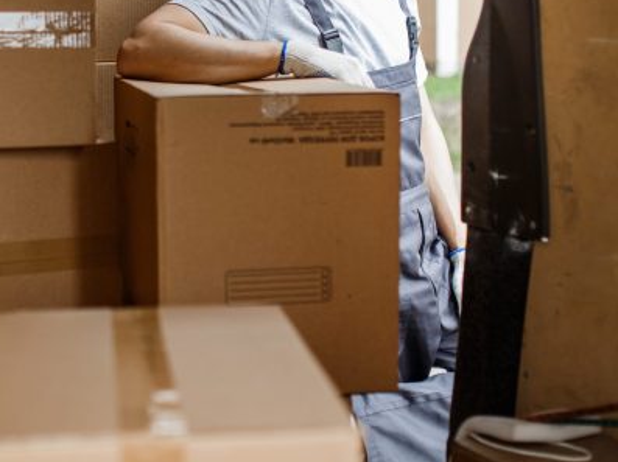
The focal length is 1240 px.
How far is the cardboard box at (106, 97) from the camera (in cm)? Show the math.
Edge pixels: (105, 62), (104, 142)
True size ≈ 15.9 cm
Size in pixels = √((105 - 104)² + (142 - 62)²) = 80 px
Distance from the camera = focal length × true size / size in pixels = 1240 × 15.9 / 80 = 246.4 cm
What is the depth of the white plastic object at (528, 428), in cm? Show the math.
Edge pixels: (463, 422), (597, 434)
True size ≈ 16.6 cm
Size in pixels = √((597 - 463)² + (434 - 422)²) = 135 px
Distance from the camera = focal length × true size / size in pixels = 1240 × 16.6 / 135 = 152.5 cm
